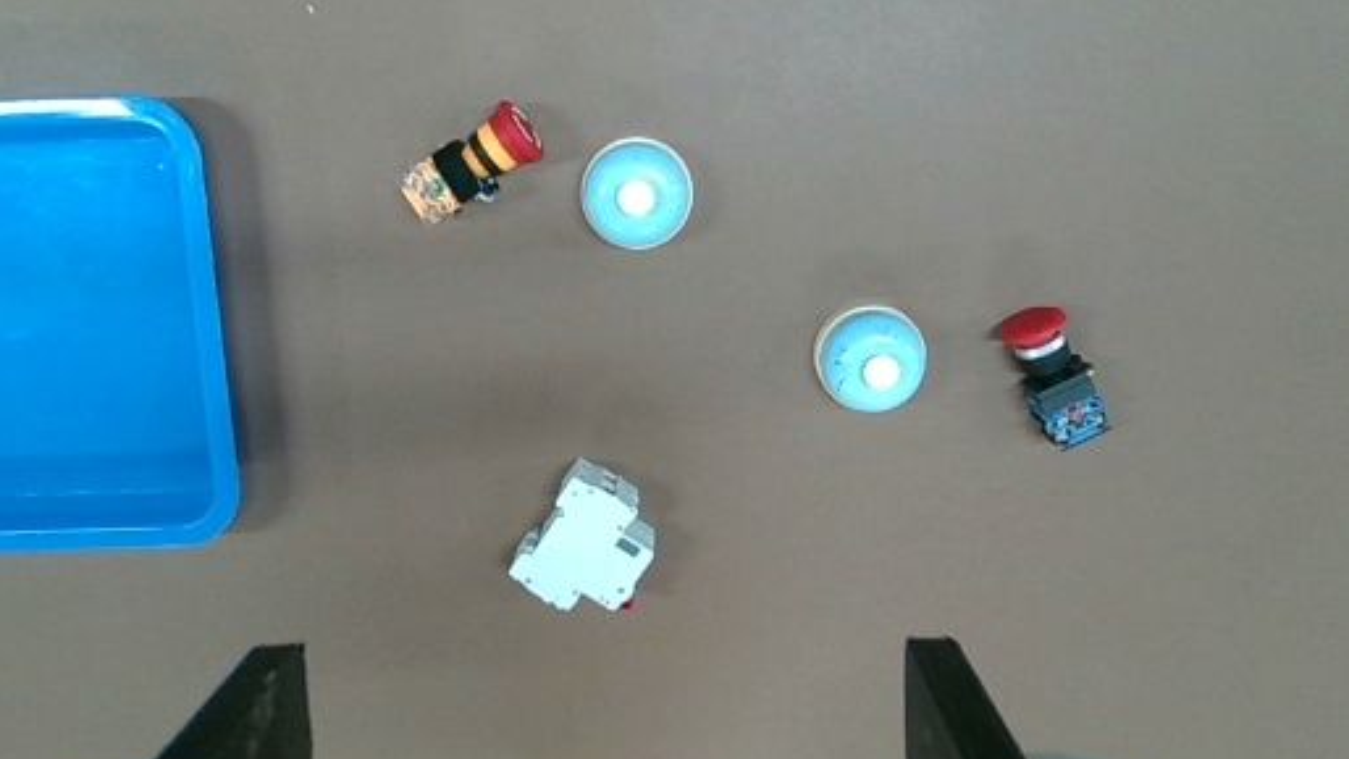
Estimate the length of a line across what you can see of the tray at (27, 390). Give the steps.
Actual size ≈ 26.1 cm
Edge pixels: (18, 100), (34, 547)
Size in pixels = sqrt((34 - 18)^2 + (547 - 100)^2) = 447 px
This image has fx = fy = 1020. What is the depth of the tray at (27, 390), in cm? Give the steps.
Depth = focal length * actual size / size in pixels = 1020 * 26.1 / 447 = 59.6 cm
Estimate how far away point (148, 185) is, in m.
0.59
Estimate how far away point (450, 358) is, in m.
0.61
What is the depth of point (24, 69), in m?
0.58
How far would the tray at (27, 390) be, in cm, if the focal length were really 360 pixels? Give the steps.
Depth = focal length * actual size / size in pixels = 360 * 26.1 / 447 = 21.0 cm
